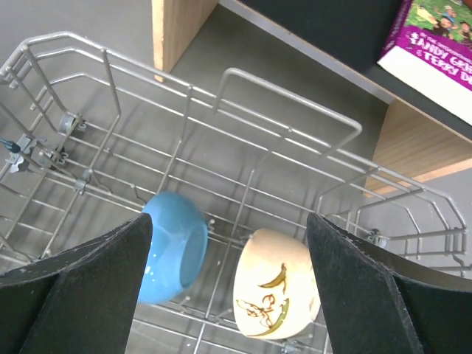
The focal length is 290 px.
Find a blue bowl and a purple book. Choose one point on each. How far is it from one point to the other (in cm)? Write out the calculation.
Blue bowl: at (173, 247), depth: about 26.2 cm
Purple book: at (435, 44), depth: about 25.9 cm
Gap in the image plane: about 30.0 cm
Depth gap = 26.2 - 25.9 = 0.3 cm
Distance = sqrt(gap in the image plane^2 + depth gap^2) = sqrt(30.0^2 + 0.3^2) = 30.0 cm
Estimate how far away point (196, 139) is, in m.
0.44
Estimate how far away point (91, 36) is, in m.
0.44
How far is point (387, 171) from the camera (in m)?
0.32
